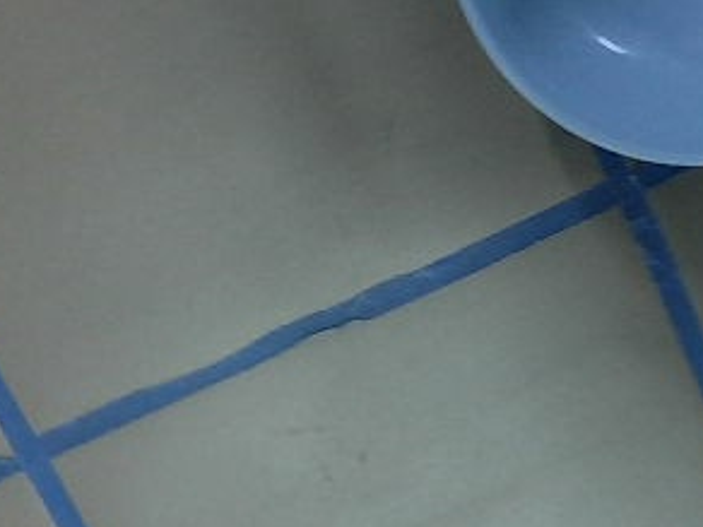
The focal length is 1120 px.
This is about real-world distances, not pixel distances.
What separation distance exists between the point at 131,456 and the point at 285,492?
0.06 meters

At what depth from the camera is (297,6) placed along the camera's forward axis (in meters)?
0.40

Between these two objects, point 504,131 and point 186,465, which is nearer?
point 504,131

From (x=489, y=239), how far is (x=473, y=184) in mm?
21

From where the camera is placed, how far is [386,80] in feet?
1.31

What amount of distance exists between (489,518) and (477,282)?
3.71 inches

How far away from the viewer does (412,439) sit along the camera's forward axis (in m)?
0.42

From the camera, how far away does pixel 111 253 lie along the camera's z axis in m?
0.42

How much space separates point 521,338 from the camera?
1.368 ft

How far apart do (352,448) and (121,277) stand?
0.11m

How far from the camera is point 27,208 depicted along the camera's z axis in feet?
1.36

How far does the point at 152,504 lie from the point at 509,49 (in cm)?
22.1

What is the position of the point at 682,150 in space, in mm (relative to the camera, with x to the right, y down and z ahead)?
(100, -35, 333)

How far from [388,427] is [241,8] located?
0.16m

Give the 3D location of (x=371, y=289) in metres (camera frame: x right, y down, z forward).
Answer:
(0.008, 0.010, 0.414)

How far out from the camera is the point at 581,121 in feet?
1.09

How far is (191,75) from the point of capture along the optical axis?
15.96 inches

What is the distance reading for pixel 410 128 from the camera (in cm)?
40.2

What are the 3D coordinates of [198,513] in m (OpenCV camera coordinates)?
(-0.058, 0.096, 0.432)
